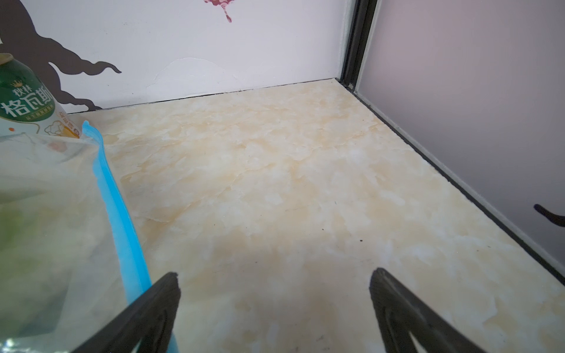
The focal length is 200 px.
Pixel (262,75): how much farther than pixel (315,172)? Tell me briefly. Looks like 20.2 centimetres.
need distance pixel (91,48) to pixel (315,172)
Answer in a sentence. It's about 44.8 centimetres.
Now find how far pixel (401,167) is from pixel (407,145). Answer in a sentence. It's about 4.9 centimetres.
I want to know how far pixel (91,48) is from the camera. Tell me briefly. About 35.6 centimetres.
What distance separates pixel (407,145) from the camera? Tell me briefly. 27.5 centimetres.
